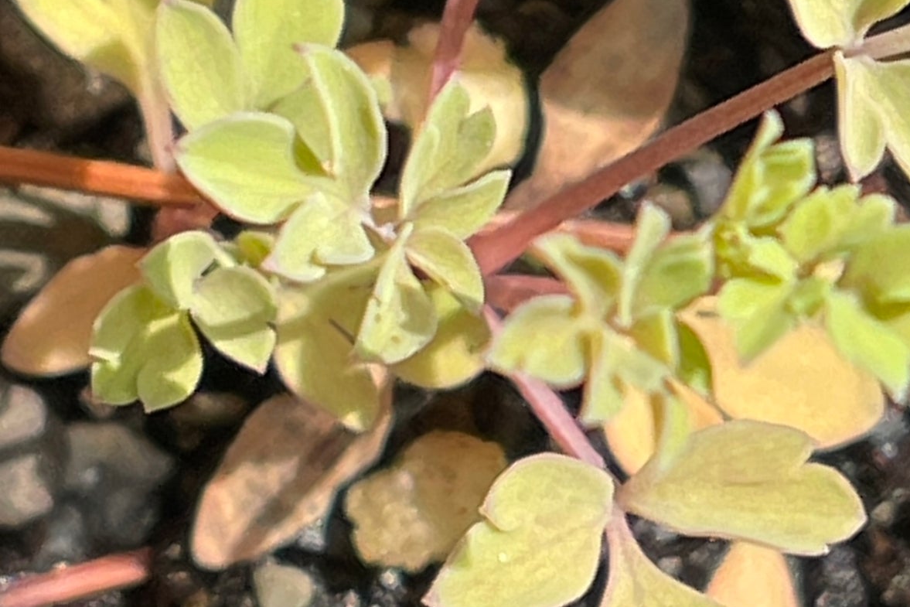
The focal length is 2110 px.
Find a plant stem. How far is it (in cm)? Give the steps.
Location: (645, 160)
Edge pixels: (476, 256), (830, 57)
Span in the image = sqrt((830 - 476)**2 + (256 - 57)**2) = 406 px
Actual span ~ 2.4 cm
Distance from the camera = focal length * actual span / span in the image = 2110 * 2.4 / 406 = 12.5 cm
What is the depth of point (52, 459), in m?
0.144
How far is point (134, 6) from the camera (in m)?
0.133
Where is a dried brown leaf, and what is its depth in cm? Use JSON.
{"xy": [610, 85], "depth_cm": 14.4}
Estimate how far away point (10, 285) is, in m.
0.143
